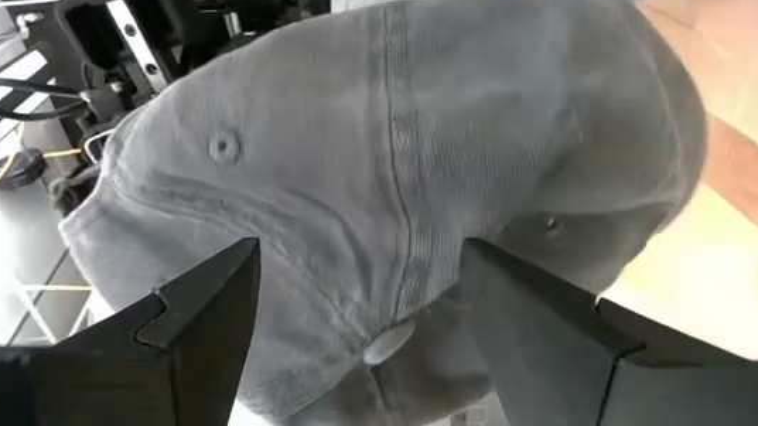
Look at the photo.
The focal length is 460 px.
(1) Rotating the picture 90 degrees counterclockwise, which would sit farther right, the fabric button at pixel (392,340) or the grey hat at pixel (423,122)?
a) the fabric button
b) the grey hat
Solution: a
(2) If you crop this photo a little at a time from the bottom edge, which of the grey hat at pixel (423,122) or the fabric button at pixel (392,340) gets cut off first?
a) the grey hat
b) the fabric button
Solution: b
